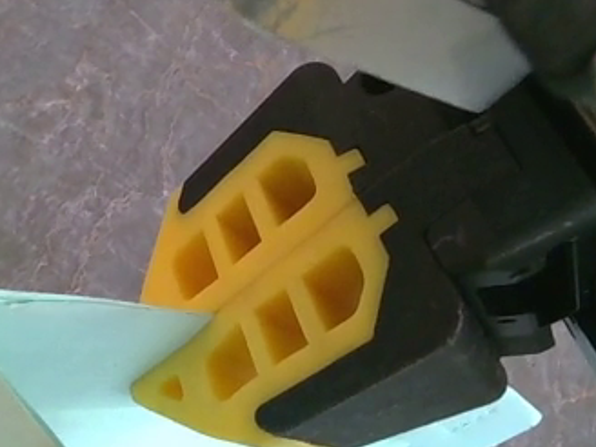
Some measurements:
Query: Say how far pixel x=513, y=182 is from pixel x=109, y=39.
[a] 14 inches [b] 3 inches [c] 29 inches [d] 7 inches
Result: [a] 14 inches
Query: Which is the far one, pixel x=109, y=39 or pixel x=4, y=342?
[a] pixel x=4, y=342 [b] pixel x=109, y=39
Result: [b] pixel x=109, y=39
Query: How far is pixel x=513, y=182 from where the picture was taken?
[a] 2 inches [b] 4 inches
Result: [b] 4 inches
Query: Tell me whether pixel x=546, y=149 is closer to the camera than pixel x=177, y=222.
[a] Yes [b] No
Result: [a] Yes
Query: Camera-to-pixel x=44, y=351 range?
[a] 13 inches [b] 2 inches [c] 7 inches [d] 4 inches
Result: [d] 4 inches
